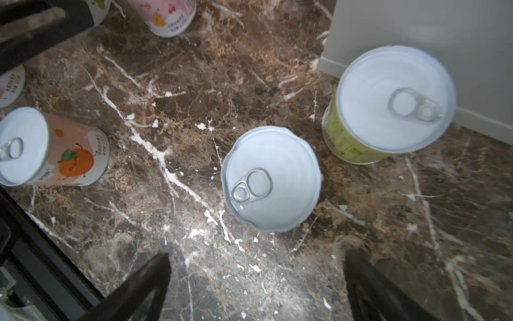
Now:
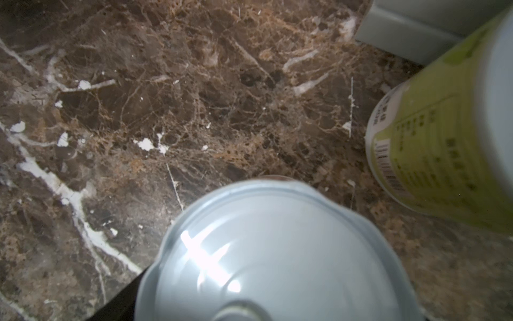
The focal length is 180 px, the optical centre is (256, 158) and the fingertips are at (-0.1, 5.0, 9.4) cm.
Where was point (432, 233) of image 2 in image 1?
[357, 174]
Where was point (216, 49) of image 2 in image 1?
[242, 75]
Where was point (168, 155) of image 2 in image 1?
[214, 132]
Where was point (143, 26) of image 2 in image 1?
[202, 63]
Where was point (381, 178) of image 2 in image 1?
[328, 143]
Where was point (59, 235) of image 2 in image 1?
[150, 175]
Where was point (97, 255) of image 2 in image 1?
[171, 186]
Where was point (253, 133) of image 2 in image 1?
[260, 120]
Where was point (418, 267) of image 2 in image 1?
[349, 192]
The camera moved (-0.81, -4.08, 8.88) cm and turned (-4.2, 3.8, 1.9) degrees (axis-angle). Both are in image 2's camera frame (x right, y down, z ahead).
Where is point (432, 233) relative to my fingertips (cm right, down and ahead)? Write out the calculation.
Match in image 1: (357, 174)
Lens distortion: small
With the camera's turn undone = (357, 174) rotated by (4.2, -3.8, -1.9) degrees = (342, 157)
Shift in x = 342 - 432 = -90 px
Pixels from centre = 342 - 256 = 86 px
Depth = (focal length × move right - pixels from centre × move ahead) / shift = (180 × (-0.81) - 86 × 8.88) / (-90) = (-145.8 - 763.68) / (-90) = -909.48 / (-90) = 10.1 cm
Right of the camera ≈ 9.9 cm
Down from the camera ≈ 4.0 cm
From the fingertips = (right, down, depth) - fingertips = (9.9, 4.0, 10.1) - (-0.1, 5.0, 9.4) = (10.0, -1.0, 0.7) cm
Would the fingertips close on that exact spot? no
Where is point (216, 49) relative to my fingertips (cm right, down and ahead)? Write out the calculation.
Match in image 1: (242, 75)
Lens distortion: small
With the camera's turn undone = (242, 75) rotated by (4.2, -3.8, -1.9) degrees = (226, 58)
Shift in x = 226 - 216 = 10 px
Pixels from centre = 226 - 256 = -30 px
Depth = (focal length × move right - pixels from centre × move ahead) / shift = (180 × (-0.81) - (-30) × 8.88) / 10 = (-145.8 - (-266.4)) / 10 = 120.6 / 10 = 12.1 cm
Right of the camera ≈ -2.7 cm
Down from the camera ≈ -6.9 cm
From the fingertips = (right, down, depth) - fingertips = (-2.7, -6.9, 12.1) - (-0.1, 5.0, 9.4) = (-2.6, -11.9, 2.7) cm
Would the fingertips close on that exact spot? no
